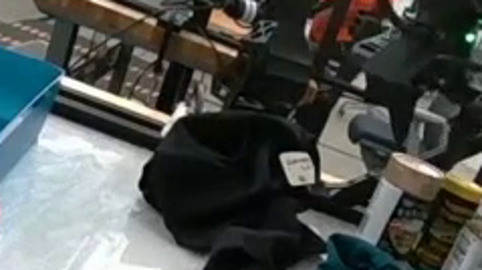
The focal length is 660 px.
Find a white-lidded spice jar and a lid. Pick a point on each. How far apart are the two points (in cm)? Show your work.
White-lidded spice jar: at (480, 254), depth ~ 64.2 cm
Lid: at (414, 174), depth ~ 66.8 cm
Difference across the image ~ 10.2 cm
Depth difference = 66.8 - 64.2 = 2.6 cm
Distance = sqrt(difference across the image**2 + depth difference**2) = sqrt(10.2**2 + 2.6**2) = 10.5 cm
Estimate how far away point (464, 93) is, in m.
0.583
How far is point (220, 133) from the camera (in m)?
0.644
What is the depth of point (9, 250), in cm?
44.0
